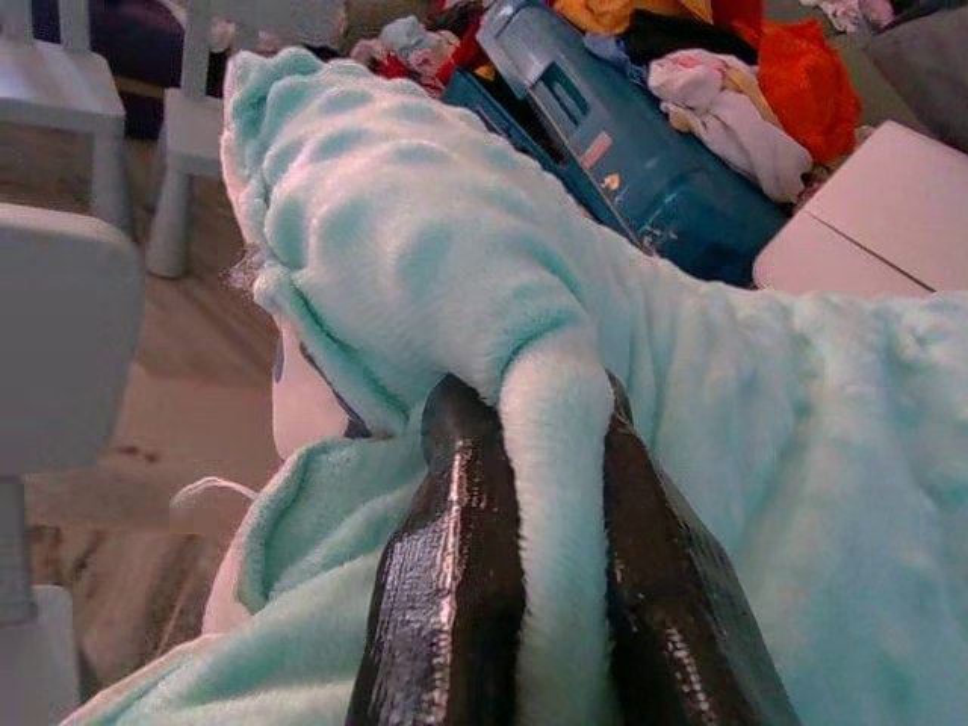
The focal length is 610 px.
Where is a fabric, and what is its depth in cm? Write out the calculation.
Position in the image: (704, 105)
Endpoints: (660, 59), (808, 169)
Size in pixels = √((808 - 660)² + (169 - 59)²) = 184 px
Actual size ≈ 24.1 cm
Distance = focal length × actual size / size in pixels = 610 × 24.1 / 184 = 79.9 cm
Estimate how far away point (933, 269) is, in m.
0.56
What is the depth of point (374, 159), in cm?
10.8
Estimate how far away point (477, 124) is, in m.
0.15
